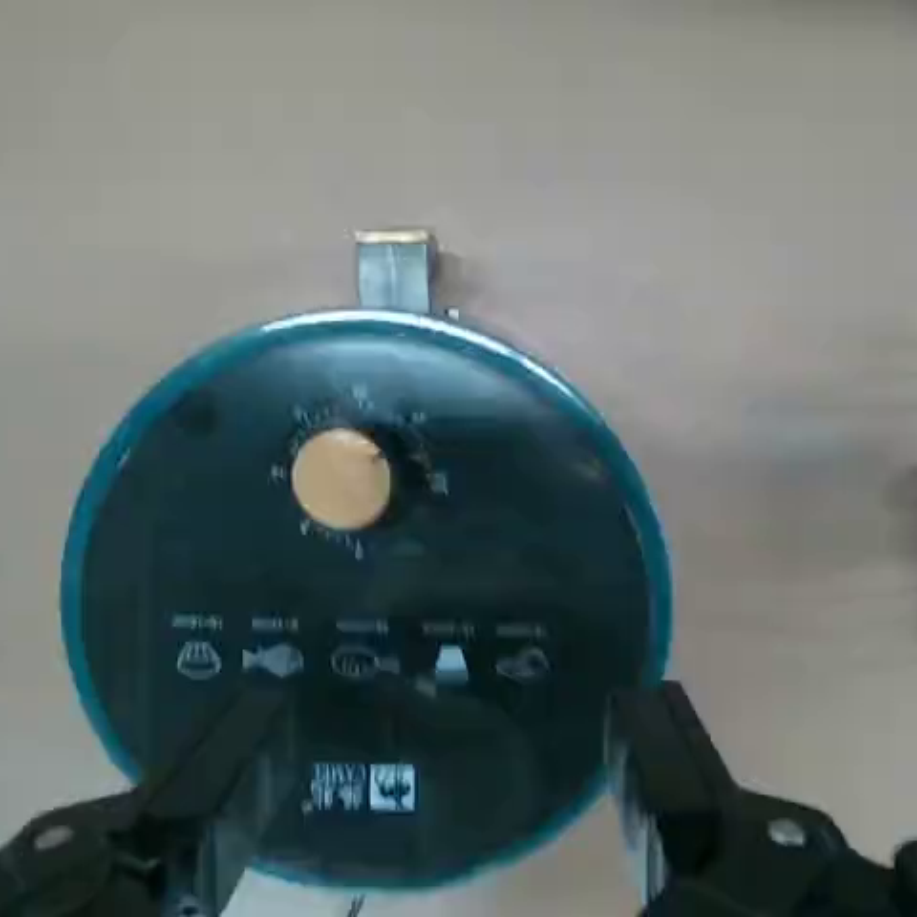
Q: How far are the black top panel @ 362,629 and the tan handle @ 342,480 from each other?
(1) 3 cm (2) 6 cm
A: (2)
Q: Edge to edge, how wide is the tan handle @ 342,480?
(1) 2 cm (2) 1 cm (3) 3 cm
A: (3)
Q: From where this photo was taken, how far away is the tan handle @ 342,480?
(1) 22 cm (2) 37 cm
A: (1)
